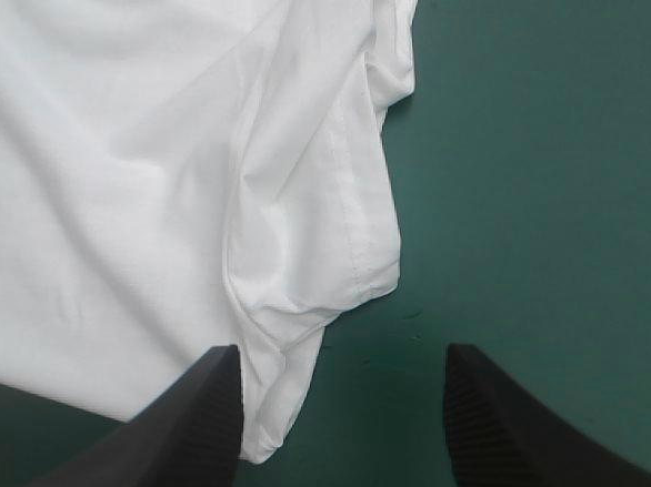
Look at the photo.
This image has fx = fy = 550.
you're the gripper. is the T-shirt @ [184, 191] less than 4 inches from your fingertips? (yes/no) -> no
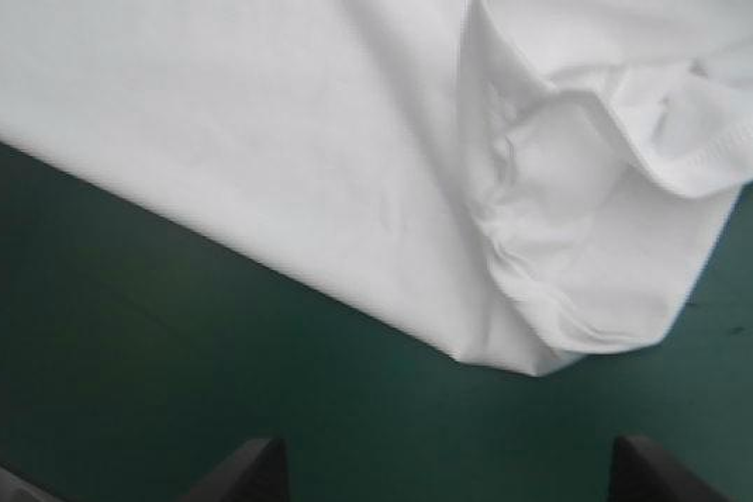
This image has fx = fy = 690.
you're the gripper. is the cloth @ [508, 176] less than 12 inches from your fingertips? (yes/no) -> yes
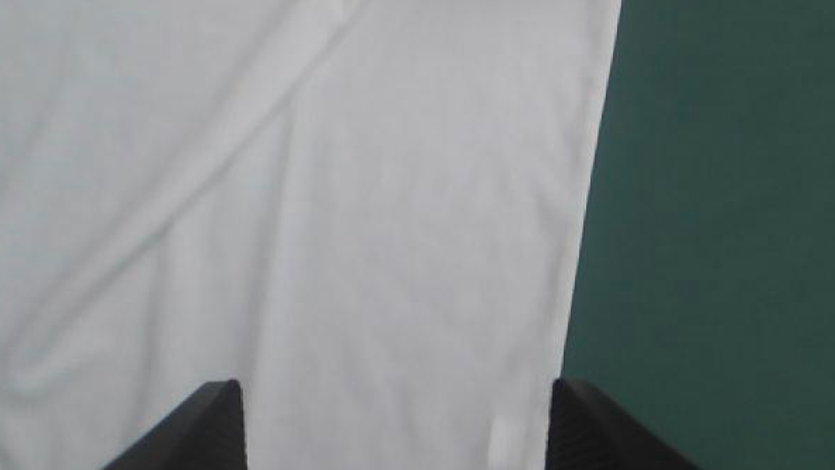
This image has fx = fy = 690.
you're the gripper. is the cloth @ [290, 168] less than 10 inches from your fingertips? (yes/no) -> yes
